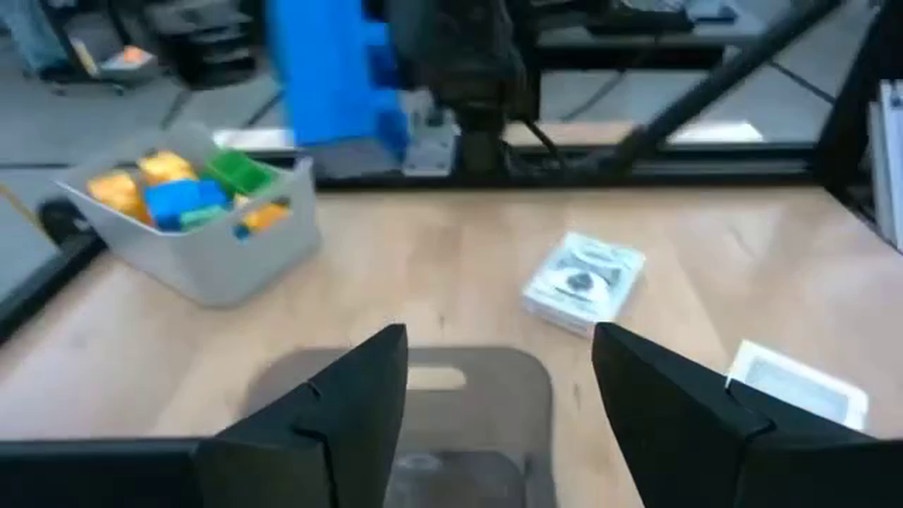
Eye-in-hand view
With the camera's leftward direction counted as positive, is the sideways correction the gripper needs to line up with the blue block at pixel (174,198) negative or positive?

Positive

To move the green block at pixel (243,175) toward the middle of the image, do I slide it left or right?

Right

